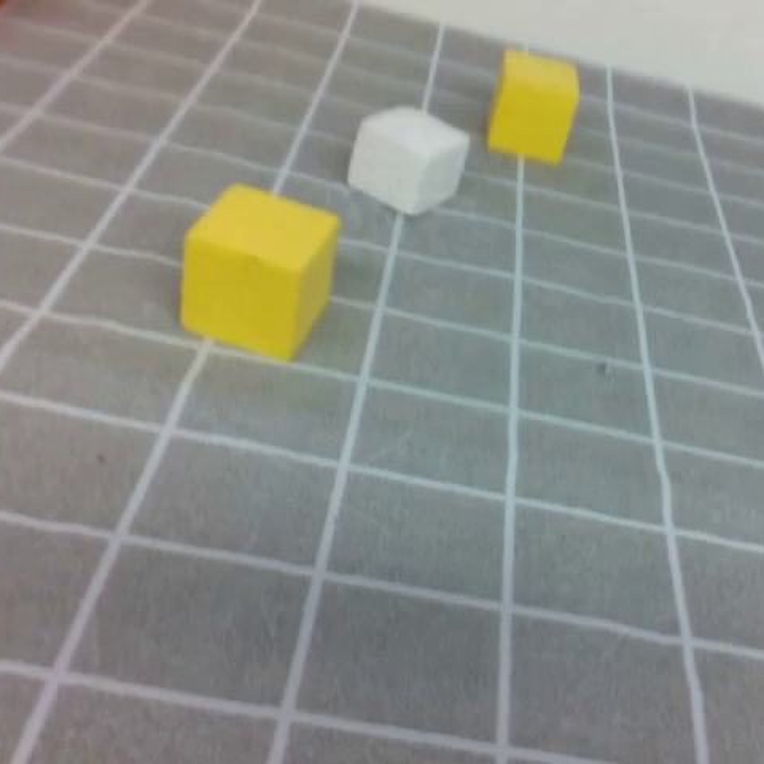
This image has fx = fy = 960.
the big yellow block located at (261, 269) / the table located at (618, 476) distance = 129 mm
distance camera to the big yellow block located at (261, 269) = 288 mm
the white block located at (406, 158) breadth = 48 mm
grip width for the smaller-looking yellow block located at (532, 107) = 38 mm
